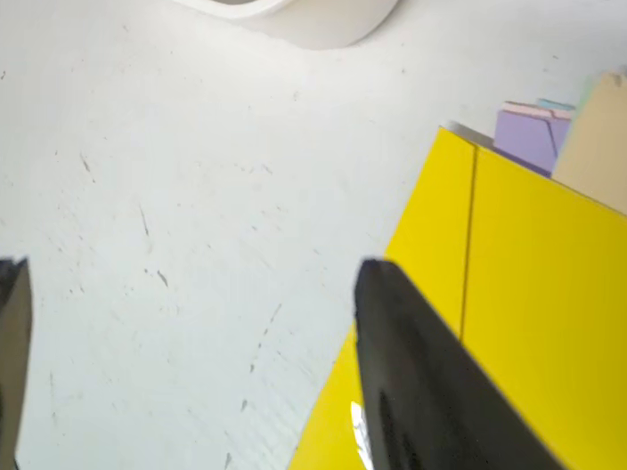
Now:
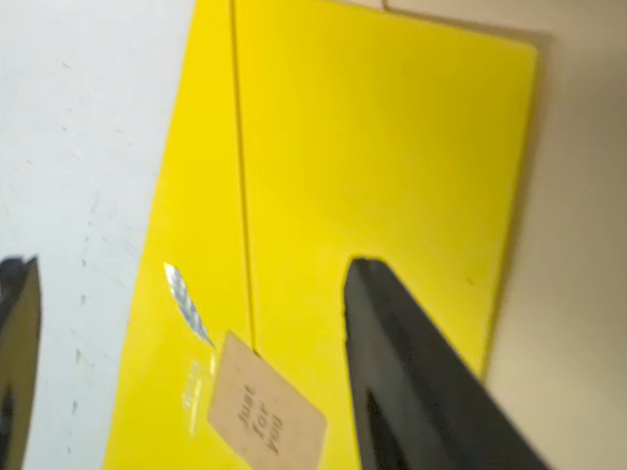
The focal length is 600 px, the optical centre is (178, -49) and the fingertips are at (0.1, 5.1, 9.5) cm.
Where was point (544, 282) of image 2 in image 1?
out of view
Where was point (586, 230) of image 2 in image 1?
out of view
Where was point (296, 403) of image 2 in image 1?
out of view
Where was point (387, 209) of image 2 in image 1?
out of view
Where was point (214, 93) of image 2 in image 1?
[438, 251]
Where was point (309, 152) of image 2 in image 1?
[545, 347]
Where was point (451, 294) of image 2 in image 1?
out of view
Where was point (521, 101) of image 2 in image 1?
out of view
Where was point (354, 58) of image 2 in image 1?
[616, 268]
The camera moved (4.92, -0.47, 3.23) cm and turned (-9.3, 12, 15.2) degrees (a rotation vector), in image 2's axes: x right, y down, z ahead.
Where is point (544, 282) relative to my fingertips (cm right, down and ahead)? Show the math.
In image 1: out of view, so can't triangulate
Depth ~ 13.8 cm
Right of the camera ~ 8.4 cm
Down from the camera ~ 7.1 cm
From the fingertips = (right, down, depth) - fingertips = (8.4, 7.1, 13.8) - (0.1, 5.1, 9.5) = (8.3, 2.0, 4.3) cm
Between the fingers? no
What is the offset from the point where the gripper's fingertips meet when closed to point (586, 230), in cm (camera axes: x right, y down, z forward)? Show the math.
In image 1: out of view, so can't triangulate
Depth ~ 13.5 cm
Right of the camera ~ 9.2 cm
Down from the camera ~ 5.9 cm
From the fingertips = (right, down, depth) - fingertips = (9.2, 5.9, 13.5) - (0.1, 5.1, 9.5) = (9.1, 0.8, 4.0) cm
Between the fingers? no
